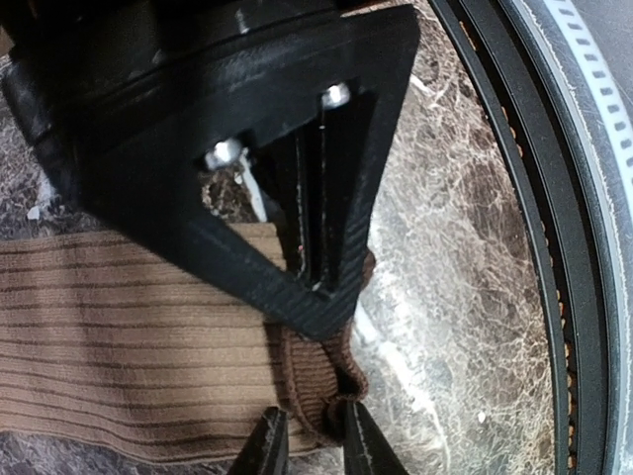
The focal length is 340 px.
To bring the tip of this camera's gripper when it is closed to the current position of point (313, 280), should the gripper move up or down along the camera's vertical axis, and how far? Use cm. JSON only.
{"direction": "up", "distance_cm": 4.3}

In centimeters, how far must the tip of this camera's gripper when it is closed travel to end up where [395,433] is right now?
3.5

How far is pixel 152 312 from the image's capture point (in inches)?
3.66

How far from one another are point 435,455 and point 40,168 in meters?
0.183

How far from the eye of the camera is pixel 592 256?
124 mm

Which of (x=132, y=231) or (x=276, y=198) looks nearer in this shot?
(x=132, y=231)

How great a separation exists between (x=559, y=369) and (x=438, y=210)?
0.098 m

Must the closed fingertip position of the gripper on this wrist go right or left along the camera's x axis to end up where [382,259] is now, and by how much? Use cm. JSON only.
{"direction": "right", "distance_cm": 2.2}

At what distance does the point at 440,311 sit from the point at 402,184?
4.6 centimetres

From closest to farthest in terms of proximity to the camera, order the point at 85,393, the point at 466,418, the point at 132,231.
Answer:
the point at 132,231 < the point at 85,393 < the point at 466,418

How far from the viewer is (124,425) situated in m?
0.089

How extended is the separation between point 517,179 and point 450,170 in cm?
3.4

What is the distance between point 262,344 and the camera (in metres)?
0.098

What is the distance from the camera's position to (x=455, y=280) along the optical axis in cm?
11.2

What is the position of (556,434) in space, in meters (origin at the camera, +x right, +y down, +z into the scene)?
(0.123, 0.097, 0.117)

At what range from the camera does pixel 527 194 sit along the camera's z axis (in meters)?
0.119

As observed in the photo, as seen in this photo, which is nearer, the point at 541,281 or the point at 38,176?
the point at 38,176

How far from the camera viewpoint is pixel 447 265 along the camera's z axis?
11.2 centimetres

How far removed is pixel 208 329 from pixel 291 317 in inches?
1.34

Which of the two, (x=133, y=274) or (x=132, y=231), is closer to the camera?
(x=132, y=231)

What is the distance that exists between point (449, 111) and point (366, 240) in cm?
7.3

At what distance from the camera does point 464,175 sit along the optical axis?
115mm

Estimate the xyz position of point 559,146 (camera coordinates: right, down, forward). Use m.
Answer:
(0.117, -0.043, 0.124)

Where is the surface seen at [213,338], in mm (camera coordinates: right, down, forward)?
(-28, 30, 95)

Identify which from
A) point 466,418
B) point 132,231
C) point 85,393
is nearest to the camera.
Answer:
point 132,231

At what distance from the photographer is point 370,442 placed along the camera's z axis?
6.9cm

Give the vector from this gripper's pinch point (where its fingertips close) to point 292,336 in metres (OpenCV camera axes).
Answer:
(-0.007, -0.025, 0.005)
